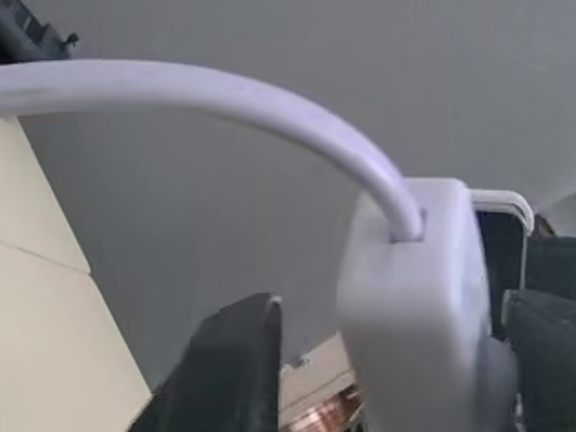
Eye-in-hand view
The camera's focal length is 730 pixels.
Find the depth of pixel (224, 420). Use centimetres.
6.7 cm.
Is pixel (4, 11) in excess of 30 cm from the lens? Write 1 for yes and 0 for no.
1
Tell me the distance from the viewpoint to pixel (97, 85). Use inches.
Approximately 2.8 in.
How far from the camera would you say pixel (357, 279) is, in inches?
Roughly 3.2 in.
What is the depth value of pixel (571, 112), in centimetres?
89.6 cm from the camera.
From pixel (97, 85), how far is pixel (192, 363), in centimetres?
Straight line: 3.1 cm.
